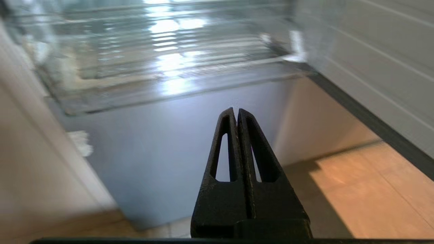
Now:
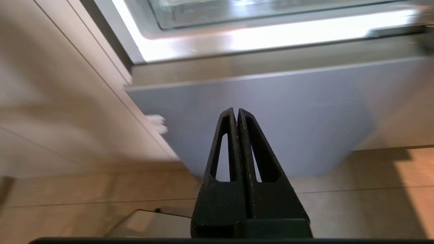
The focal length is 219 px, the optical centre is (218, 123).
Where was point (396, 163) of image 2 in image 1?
[311, 173]
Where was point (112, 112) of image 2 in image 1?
[27, 146]
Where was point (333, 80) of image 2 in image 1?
[229, 83]
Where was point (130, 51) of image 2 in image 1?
[52, 68]
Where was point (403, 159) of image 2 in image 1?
[314, 169]
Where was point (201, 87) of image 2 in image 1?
[122, 95]
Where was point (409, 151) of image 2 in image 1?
[317, 162]
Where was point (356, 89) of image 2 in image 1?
[248, 91]
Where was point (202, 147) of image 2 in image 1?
[131, 171]
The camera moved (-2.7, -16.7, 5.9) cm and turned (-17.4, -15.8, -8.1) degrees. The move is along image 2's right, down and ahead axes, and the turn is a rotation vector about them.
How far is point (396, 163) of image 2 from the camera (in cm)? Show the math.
Same point in image 1: (311, 173)
Lens distortion: small
With the camera's turn undone = (311, 173) rotated by (17.4, 15.8, 8.1) degrees = (384, 127)
Shift in y = 127 - 163 = -36 px
Pixels from centre = 127 - 123 = 4 px
Depth = (focal length × move down - pixels from centre × move ahead) / shift = (219 × (-16.7) - 4 × 5.9) / (-36) = (-3657.3 - 23.6) / (-36) = -3680.9 / (-36) = 102.2 cm
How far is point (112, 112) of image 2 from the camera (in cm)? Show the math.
Same point in image 1: (27, 146)
Lens distortion: small
With the camera's turn undone = (27, 146) rotated by (17.4, 15.8, 8.1) degrees = (114, 61)
Shift in y = 61 - 112 = -51 px
Pixels from centre = 61 - 123 = -62 px
Depth = (focal length × move down - pixels from centre × move ahead) / shift = (219 × (-16.7) - (-62) × 5.9) / (-51) = (-3657.3 - (-365.8)) / (-51) = -3291.5 / (-51) = 64.5 cm
